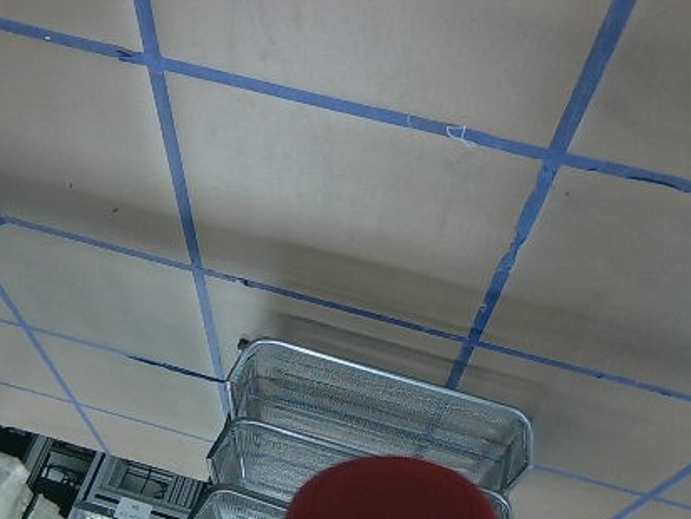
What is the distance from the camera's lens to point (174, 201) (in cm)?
58.0

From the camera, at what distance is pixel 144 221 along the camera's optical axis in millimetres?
615

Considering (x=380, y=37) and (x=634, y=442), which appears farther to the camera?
(x=634, y=442)

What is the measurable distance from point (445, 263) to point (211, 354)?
343mm

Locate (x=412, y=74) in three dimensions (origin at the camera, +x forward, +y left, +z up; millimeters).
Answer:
(414, -35, 98)

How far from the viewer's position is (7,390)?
1.13m

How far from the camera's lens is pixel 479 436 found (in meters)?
0.72

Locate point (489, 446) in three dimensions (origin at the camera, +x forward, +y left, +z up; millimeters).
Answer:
(734, -137, -178)

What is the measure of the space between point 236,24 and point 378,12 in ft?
0.27

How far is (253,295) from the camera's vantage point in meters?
0.67

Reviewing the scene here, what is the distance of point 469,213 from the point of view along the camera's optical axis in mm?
499

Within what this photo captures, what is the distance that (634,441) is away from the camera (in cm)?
70.7

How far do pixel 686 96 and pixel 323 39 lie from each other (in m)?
0.18

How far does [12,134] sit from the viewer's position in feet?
1.84

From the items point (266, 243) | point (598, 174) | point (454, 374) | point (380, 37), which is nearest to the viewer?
point (380, 37)

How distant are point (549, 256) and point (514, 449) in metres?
0.27

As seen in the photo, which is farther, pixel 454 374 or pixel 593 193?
pixel 454 374

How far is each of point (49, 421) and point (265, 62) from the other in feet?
3.16

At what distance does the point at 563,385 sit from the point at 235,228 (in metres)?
0.30

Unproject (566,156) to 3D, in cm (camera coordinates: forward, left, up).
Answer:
(43.4, -12.2, 5.7)

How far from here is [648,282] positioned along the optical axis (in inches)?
19.99

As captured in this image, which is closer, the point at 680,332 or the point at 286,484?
the point at 680,332

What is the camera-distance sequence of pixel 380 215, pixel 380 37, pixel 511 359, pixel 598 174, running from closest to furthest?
1. pixel 380 37
2. pixel 598 174
3. pixel 380 215
4. pixel 511 359
